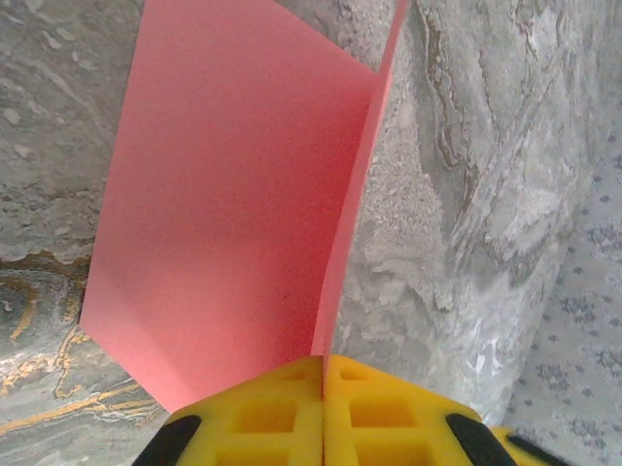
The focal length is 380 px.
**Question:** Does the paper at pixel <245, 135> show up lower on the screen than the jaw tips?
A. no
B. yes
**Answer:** A

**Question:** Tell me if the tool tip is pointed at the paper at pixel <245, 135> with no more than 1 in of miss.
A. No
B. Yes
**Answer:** A

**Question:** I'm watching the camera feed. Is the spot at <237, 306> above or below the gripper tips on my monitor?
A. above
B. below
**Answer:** A

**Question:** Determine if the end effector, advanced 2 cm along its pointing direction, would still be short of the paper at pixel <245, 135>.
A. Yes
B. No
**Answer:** A

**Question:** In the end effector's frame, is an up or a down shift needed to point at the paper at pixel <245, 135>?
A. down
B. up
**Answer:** B

